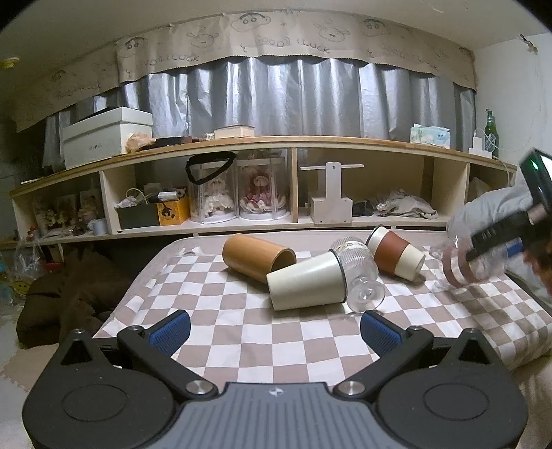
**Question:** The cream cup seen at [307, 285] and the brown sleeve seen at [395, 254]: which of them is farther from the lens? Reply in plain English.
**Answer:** Of the cream cup seen at [307, 285] and the brown sleeve seen at [395, 254], the camera is farther from the brown sleeve.

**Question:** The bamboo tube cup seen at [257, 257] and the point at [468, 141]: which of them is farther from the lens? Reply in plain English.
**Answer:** Of the bamboo tube cup seen at [257, 257] and the point at [468, 141], the camera is farther from the point at [468, 141].

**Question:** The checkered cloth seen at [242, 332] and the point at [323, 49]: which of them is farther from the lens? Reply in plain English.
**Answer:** Of the checkered cloth seen at [242, 332] and the point at [323, 49], the camera is farther from the point at [323, 49].

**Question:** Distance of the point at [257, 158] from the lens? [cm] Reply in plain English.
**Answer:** In camera coordinates, the point at [257, 158] has a depth of 83 cm.

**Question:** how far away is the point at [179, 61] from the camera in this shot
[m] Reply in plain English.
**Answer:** Measured from the camera, the point at [179, 61] is 0.84 m away.

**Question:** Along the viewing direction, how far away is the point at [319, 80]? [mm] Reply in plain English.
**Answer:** The depth of the point at [319, 80] is 915 mm.

